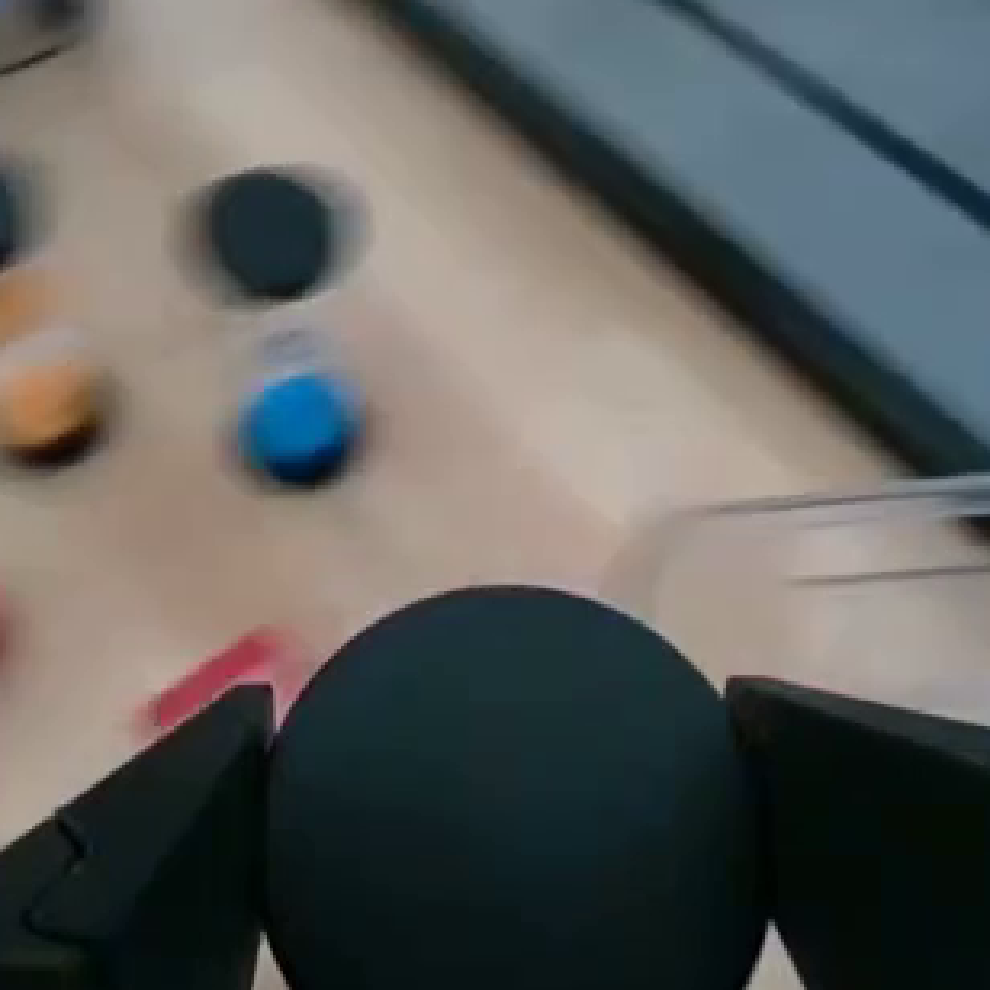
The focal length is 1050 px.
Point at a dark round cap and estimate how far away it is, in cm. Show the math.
Position in the image: (496, 850)
Endpoints: (266, 881), (755, 831)
Span in the image = sqrt((755 - 266)^2 + (881 - 831)^2) = 492 px
Real span ≈ 4.3 cm
Depth = focal length * real span / span in the image = 1050 * 4.3 / 492 = 9.2 cm
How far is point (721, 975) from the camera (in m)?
0.087
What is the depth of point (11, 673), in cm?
32.3
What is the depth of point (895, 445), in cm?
36.4
